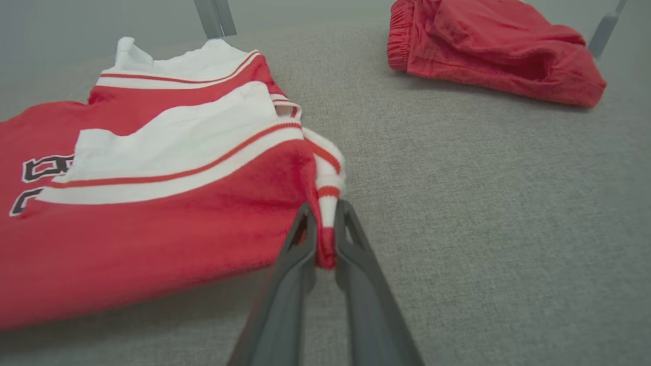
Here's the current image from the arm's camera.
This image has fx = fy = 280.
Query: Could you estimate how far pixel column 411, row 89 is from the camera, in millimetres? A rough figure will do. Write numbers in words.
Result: Two hundred thirty-five millimetres.
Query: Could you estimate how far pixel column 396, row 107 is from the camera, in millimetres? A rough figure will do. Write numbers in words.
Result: Two hundred nineteen millimetres.
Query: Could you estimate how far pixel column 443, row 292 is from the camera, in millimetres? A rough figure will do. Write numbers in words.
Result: One hundred thirty-three millimetres.
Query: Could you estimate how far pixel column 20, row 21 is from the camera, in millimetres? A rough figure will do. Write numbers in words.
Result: Five hundred ninety-four millimetres.
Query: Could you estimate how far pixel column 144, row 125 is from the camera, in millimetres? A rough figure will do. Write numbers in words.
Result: Two hundred two millimetres.
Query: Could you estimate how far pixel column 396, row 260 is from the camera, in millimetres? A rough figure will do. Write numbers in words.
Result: One hundred forty-three millimetres.
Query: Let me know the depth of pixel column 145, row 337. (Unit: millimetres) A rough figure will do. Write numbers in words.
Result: One hundred twenty-seven millimetres.
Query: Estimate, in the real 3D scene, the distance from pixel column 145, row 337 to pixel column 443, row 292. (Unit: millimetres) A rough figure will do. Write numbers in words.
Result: One hundred forty-two millimetres.
